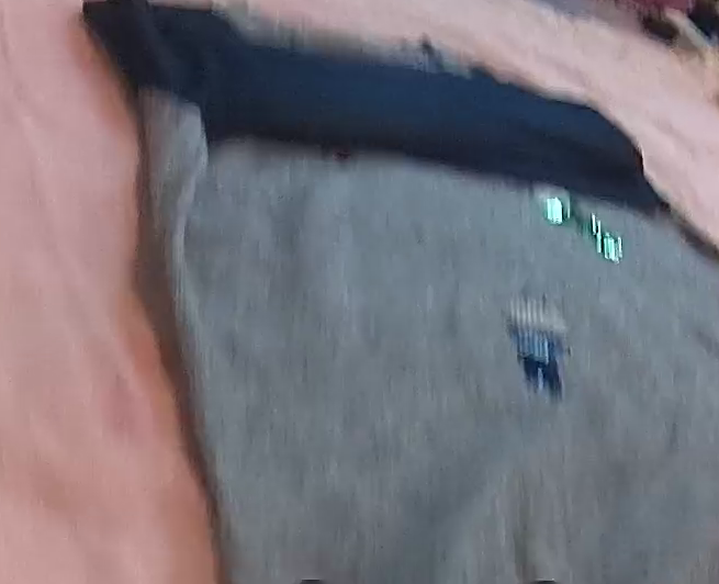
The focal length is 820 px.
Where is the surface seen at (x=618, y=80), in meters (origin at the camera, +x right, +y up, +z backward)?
(0.266, 0.228, -0.816)

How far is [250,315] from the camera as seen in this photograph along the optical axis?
0.29 meters

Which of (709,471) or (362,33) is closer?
(709,471)

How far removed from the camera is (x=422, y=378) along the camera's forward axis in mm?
304

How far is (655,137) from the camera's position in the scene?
70.7 centimetres

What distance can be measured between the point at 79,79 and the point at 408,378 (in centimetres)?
23.3

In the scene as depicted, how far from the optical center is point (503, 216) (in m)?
0.45

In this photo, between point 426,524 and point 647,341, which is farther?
point 647,341

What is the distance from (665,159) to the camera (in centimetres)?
66.8

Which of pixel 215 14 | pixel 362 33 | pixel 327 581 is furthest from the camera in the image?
pixel 362 33

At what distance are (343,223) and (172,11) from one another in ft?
0.72

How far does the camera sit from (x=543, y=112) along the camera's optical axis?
1.850 ft

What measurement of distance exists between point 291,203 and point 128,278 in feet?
0.32

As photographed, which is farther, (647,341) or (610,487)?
(647,341)

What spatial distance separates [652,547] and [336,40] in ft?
1.39

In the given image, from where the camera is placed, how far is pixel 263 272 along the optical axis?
0.32m

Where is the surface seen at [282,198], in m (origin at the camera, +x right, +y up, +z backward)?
(-0.035, 0.042, -0.368)

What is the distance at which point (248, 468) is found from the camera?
9.51 inches

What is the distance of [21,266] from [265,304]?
0.296 feet

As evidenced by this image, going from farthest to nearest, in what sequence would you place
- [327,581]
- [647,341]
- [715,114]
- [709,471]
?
1. [715,114]
2. [647,341]
3. [709,471]
4. [327,581]

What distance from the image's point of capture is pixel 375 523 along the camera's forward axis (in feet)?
0.79

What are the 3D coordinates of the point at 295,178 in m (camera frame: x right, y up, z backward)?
(-0.030, 0.054, -0.388)

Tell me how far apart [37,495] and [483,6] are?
2.525 ft
